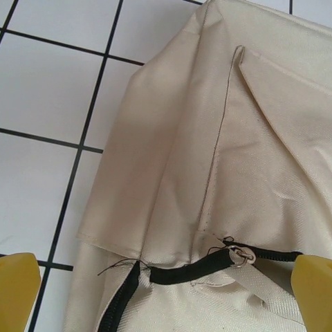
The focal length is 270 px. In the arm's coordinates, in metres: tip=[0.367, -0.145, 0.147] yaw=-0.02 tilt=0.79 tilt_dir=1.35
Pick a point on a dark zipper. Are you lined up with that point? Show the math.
Dark zipper: pixel (177, 272)
Spot straight below the gripper: (141, 262)
Gap right in the image ≈ 0.021 m
Gap up in the image ≈ -0.006 m
Image right, in the arm's axes = (cos(yaw), sin(yaw)) = (cos(-0.02), sin(-0.02)) = (1.000, -0.020)
Image up, in the arm's axes = (-sin(yaw), cos(yaw)) = (0.020, 1.000)
Move = gap right * image right + gap up * image up = 0.021 * (1.000, -0.020) + (-0.006) * (0.020, 1.000) = (0.021, -0.006) m
Target = tip + move = (0.367, -0.145) + (0.021, -0.006) = (0.388, -0.151) m
Distance to move = sqrt(0.021^2 + (-0.006)^2) = 0.022 m
Lined up (within 0.02 m)? 0.022 >= 0.02, so no
